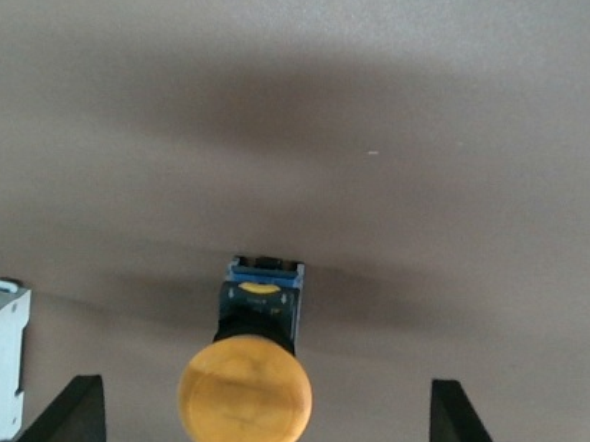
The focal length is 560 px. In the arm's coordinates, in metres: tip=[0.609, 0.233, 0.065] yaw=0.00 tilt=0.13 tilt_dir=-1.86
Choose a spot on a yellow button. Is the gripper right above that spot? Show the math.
Yellow button: pixel (256, 289)
Where the gripper would land: (272, 393)
Gap right in the image ≈ -0.009 m
Gap up in the image ≈ 0.017 m
Image right, in the arm's axes = (cos(yaw), sin(yaw)) = (cos(0.00), sin(0.00)) = (1.000, 0.000)
Image up, in the arm's axes = (-sin(yaw), cos(yaw)) = (0.000, 1.000)
Move = gap right · image right + gap up · image up = -0.009 · (1.000, 0.000) + 0.017 · (0.000, 1.000) = (-0.009, 0.017) m
Goal = tip + move = (0.609, 0.233) + (-0.009, 0.017) = (0.600, 0.250) m
Distance to move = √((-0.009)² + 0.017²) = 0.019 m
Lined up (within 0.02 m)? 0.019 < 0.02, so yes
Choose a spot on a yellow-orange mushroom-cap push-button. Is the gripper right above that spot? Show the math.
Yellow-orange mushroom-cap push-button: pixel (243, 389)
Where the gripper would land: (272, 393)
Gap right in the image ≈ -0.008 m
Gap up in the image ≈ 0.006 m
Image right, in the arm's axes = (cos(yaw), sin(yaw)) = (cos(0.00), sin(0.00)) = (1.000, 0.000)
Image up, in the arm's axes = (-sin(yaw), cos(yaw)) = (0.000, 1.000)
Move = gap right · image right + gap up · image up = -0.008 · (1.000, 0.000) + 0.006 · (0.000, 1.000) = (-0.008, 0.006) m
Goal = tip + move = (0.609, 0.233) + (-0.008, 0.006) = (0.601, 0.239) m
Distance to move = √((-0.008)² + 0.006²) = 0.010 m
Lined up (within 0.02 m)? 0.010 < 0.02, so yes
